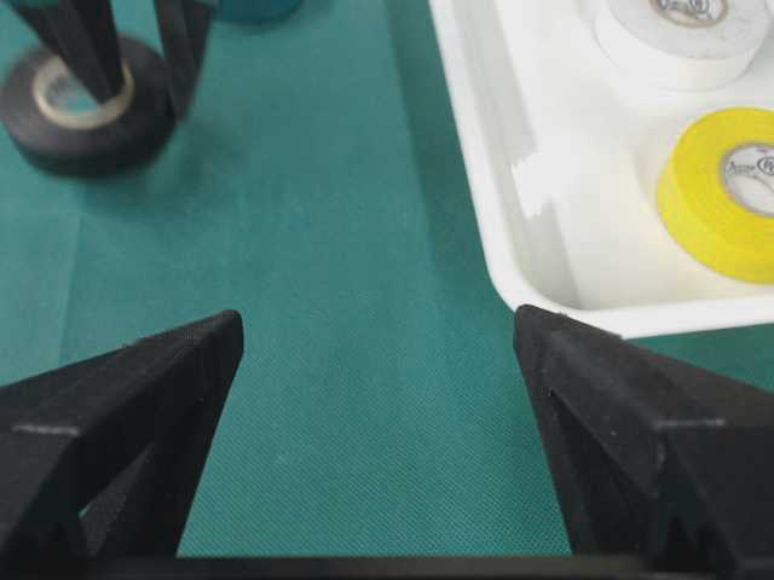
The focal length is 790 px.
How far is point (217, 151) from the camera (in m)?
0.337
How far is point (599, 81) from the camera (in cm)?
35.8
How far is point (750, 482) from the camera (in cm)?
7.9
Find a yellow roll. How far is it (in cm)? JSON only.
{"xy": [723, 228], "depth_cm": 29.6}
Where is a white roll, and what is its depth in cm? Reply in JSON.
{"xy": [686, 45], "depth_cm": 34.3}
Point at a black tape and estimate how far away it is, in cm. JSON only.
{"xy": [130, 139], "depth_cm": 30.1}
